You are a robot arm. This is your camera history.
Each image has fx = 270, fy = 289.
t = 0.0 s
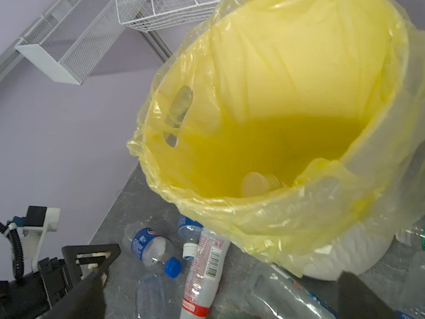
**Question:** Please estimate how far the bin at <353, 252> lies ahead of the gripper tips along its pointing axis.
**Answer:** Close to 152 millimetres.

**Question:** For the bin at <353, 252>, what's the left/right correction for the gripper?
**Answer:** 152 millimetres to the right, roughly.

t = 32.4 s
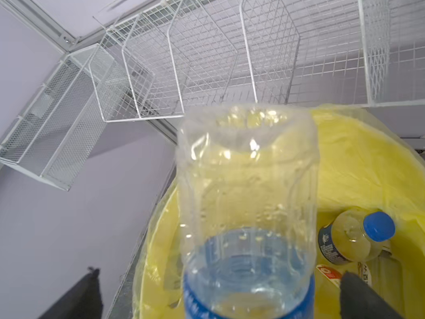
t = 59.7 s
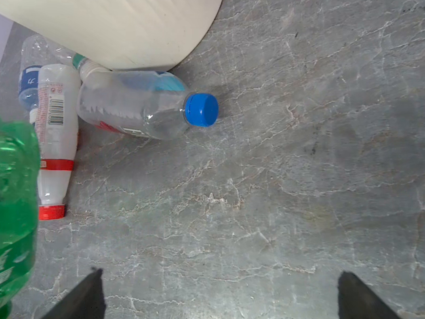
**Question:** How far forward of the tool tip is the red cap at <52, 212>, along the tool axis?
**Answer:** Still 223 millimetres.

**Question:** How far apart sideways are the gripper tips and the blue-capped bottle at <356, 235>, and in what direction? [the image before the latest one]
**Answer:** 183 millimetres to the right, approximately.

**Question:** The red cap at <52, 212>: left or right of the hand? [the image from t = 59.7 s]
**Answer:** That's left.

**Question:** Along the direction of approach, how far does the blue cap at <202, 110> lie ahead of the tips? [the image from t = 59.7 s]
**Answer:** 176 millimetres forward.

